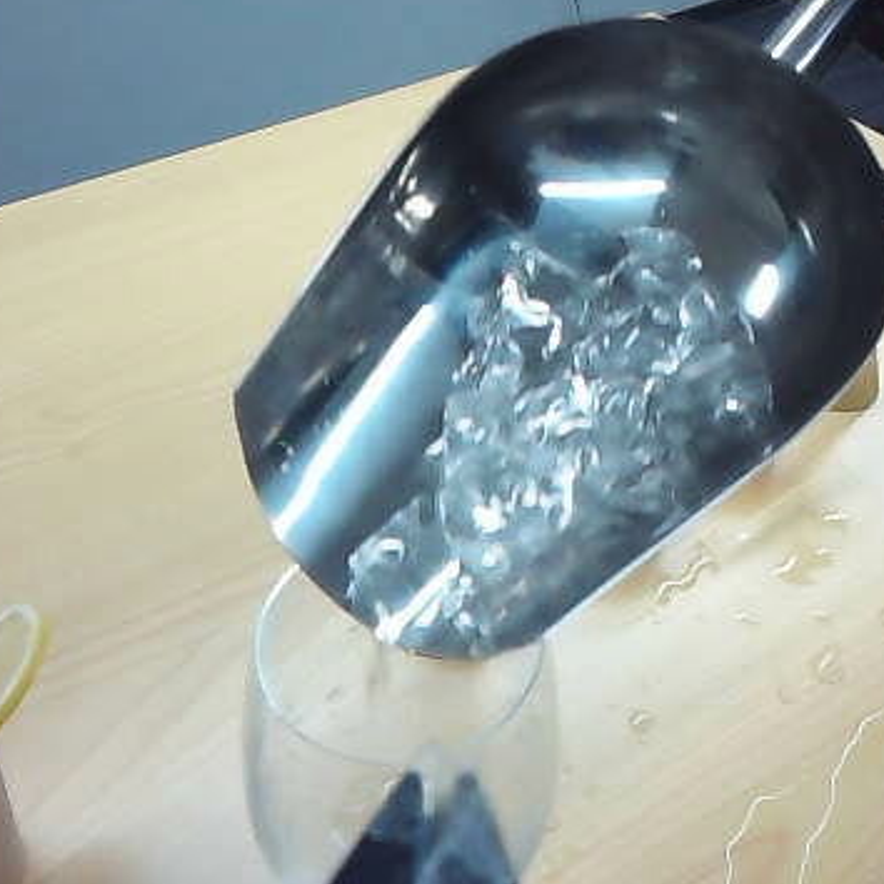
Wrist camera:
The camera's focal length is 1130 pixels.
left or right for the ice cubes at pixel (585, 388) Right, no doubt.
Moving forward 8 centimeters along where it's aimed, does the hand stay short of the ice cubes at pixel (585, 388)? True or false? True
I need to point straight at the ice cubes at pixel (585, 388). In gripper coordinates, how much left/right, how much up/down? It's 1.7 centimeters to the right and 5.0 centimeters down.
